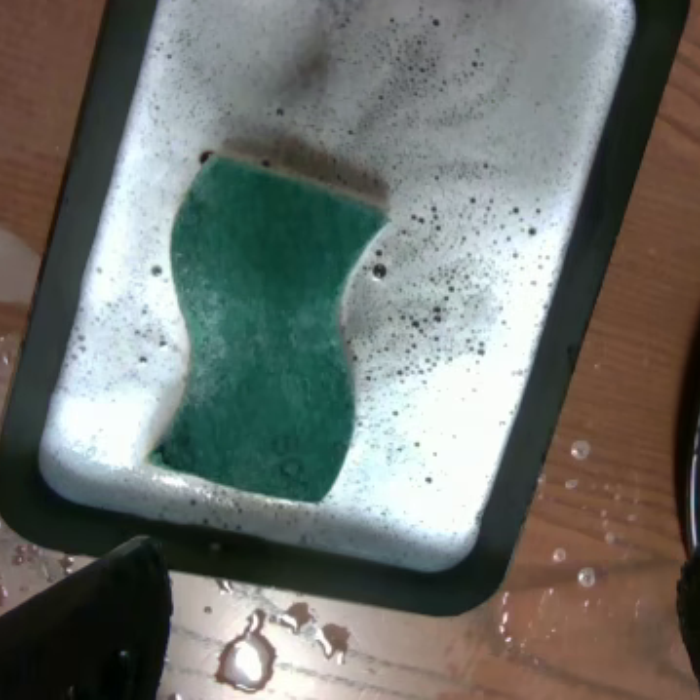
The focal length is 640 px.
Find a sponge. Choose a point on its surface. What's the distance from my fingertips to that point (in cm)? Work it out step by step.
Where the fingertips would meet: pixel (419, 575), depth ≈ 9.5 cm
Sponge: pixel (266, 340), depth ≈ 22.5 cm
Forward = object depth - fingertip depth = 22.5 - 9.5 = 13.0 cm
Right of the fingertips ≈ -5.5 cm
Down from the fingertips ≈ -3.7 cm
Straight-line distance = √(forward² + right² + down²) = √(13.0² + (-5.5)² + (-3.7)²) = 14.6 cm
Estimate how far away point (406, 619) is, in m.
0.287
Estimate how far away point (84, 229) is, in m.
0.220
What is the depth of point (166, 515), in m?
0.241
